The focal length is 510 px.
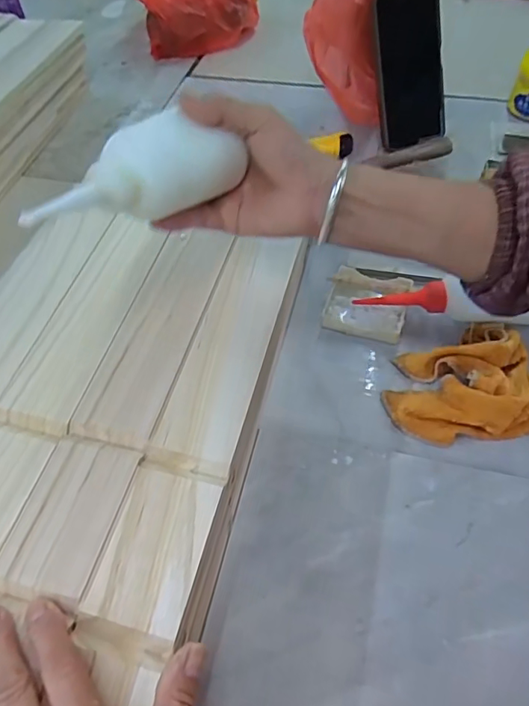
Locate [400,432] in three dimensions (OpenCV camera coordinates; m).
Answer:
(0.114, 0.066, 0.431)

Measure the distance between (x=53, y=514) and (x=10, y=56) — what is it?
0.644 meters

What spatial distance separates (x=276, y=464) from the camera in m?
0.414

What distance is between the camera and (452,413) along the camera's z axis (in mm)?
421

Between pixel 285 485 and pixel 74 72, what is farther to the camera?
pixel 74 72

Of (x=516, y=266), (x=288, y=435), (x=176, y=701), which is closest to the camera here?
(x=176, y=701)

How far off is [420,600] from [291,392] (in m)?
0.190

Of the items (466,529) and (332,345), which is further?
(332,345)

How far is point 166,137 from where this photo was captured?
313 mm

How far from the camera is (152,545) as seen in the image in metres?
0.295

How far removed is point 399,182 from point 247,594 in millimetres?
296

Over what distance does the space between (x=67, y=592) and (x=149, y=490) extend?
0.226 feet

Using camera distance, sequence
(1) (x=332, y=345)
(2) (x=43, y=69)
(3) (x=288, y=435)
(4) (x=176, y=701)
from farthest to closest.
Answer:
(2) (x=43, y=69) > (1) (x=332, y=345) > (3) (x=288, y=435) > (4) (x=176, y=701)

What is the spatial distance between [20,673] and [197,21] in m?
0.880

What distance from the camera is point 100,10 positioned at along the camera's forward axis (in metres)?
0.969

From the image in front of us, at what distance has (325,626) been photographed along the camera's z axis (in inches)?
13.51

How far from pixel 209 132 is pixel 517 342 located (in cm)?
30.6

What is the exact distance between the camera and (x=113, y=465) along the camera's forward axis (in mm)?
321

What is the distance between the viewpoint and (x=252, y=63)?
0.837 m

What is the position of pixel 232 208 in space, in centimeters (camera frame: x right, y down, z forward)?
(-2.3, -10.3, 36.4)

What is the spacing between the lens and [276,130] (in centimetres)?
32.5

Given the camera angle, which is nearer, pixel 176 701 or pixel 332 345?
pixel 176 701

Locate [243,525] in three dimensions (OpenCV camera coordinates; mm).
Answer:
(-16, 129, 386)
